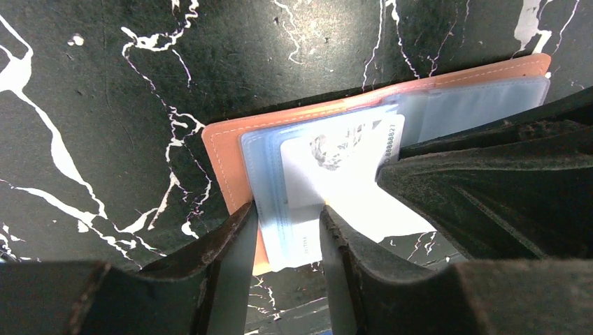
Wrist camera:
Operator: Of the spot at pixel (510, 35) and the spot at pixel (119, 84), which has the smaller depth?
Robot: The spot at pixel (119, 84).
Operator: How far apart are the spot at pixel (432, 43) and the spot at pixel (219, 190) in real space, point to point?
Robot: 0.111 m.
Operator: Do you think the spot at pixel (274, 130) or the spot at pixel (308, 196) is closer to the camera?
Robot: The spot at pixel (274, 130).
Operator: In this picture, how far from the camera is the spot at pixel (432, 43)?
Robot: 0.121 m.
